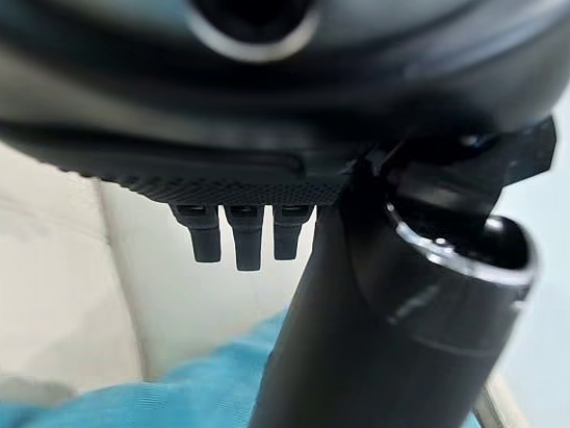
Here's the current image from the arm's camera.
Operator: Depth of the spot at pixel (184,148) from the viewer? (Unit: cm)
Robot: 6.4 centimeters.
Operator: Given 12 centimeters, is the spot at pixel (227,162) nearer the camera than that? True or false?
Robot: True.
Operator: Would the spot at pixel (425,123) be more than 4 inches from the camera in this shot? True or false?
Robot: False.
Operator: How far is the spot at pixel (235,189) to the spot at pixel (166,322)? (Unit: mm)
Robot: 362 millimeters.
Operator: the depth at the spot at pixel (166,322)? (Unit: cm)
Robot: 38.5 centimeters.
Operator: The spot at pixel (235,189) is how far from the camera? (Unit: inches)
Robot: 3.2 inches.
